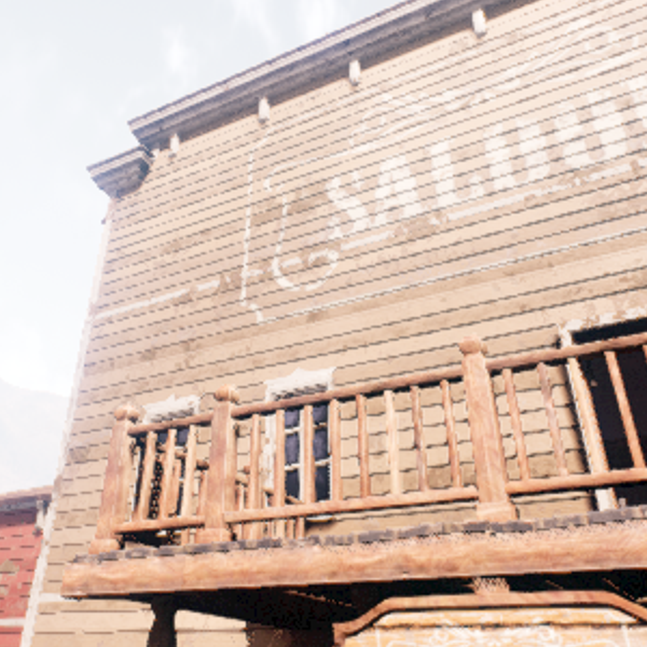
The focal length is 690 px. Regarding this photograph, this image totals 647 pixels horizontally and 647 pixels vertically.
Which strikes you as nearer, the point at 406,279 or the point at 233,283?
the point at 406,279

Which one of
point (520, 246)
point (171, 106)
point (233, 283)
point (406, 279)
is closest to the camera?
point (520, 246)

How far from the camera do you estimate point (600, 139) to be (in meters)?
8.12

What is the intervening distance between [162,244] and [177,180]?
129cm

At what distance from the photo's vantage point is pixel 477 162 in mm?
8817

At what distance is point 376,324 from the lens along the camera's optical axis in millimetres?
8628

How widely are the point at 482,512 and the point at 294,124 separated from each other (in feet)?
26.2

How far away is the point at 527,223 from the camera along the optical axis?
26.8 ft

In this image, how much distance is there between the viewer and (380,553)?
418cm

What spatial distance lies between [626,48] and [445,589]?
6.79 m

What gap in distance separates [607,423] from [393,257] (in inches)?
360

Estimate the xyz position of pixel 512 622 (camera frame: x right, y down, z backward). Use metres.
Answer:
(0.91, 1.41, -3.76)

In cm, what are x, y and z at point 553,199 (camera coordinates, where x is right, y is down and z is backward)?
(266, -150, -811)

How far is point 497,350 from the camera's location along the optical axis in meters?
7.80

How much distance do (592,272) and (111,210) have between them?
823 centimetres

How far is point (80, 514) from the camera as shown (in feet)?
32.0

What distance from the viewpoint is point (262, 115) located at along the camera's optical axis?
36.3ft

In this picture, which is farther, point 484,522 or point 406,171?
point 406,171

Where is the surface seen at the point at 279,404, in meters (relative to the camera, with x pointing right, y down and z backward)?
(-0.33, 0.53, -5.04)

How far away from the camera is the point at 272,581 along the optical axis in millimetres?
4418

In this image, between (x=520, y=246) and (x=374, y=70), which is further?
(x=374, y=70)

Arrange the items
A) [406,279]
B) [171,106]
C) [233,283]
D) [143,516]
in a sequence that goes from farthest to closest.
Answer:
1. [171,106]
2. [233,283]
3. [406,279]
4. [143,516]

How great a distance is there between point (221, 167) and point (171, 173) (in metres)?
1.13
